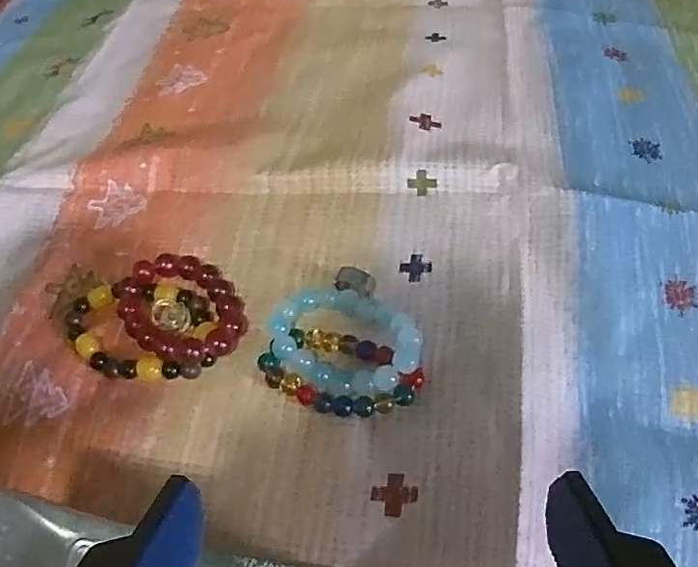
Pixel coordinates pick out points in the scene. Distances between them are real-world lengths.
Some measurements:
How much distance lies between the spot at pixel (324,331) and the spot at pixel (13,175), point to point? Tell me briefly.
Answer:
Best guess: 271 millimetres.
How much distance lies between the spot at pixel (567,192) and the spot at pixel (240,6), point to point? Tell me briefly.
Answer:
Best guess: 337 millimetres.
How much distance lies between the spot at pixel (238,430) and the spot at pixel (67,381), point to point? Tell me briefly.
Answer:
Best guess: 99 millimetres.
